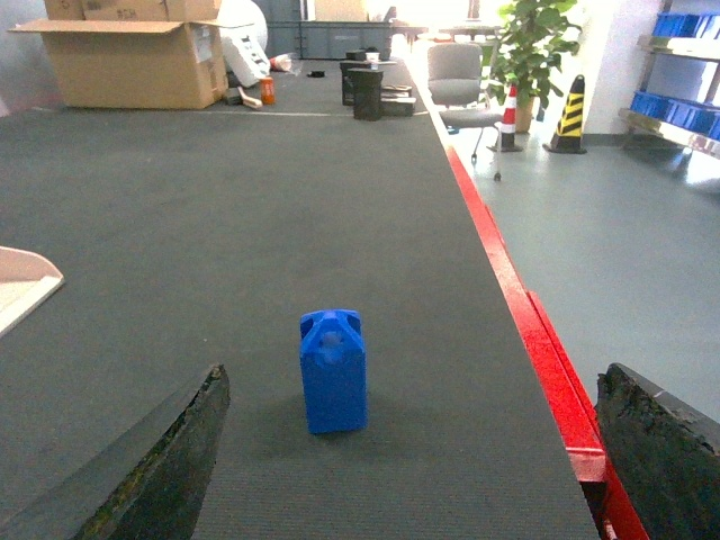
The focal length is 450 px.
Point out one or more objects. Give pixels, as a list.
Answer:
- shelf (675,107)

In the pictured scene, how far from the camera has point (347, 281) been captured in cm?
54.3

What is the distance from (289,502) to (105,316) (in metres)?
0.309

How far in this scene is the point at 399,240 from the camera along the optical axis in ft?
2.130

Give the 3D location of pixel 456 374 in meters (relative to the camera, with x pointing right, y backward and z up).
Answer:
(0.079, -0.402, -0.084)

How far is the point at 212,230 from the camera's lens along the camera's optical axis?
2.200ft

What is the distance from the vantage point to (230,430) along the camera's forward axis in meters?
0.346

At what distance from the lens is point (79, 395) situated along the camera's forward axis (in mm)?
377

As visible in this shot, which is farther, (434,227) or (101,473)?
(434,227)

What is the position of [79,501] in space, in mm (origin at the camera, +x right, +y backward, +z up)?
(-40, -61, -30)

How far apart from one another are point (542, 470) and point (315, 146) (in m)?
0.908

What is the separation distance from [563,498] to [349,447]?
0.493ft

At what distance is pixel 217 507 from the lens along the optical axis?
293mm

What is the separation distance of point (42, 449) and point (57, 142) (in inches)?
40.10

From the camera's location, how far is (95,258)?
1.938ft

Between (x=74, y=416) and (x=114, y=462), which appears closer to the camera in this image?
(x=114, y=462)

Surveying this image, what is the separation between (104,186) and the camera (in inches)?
32.70

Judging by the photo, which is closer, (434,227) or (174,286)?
(174,286)
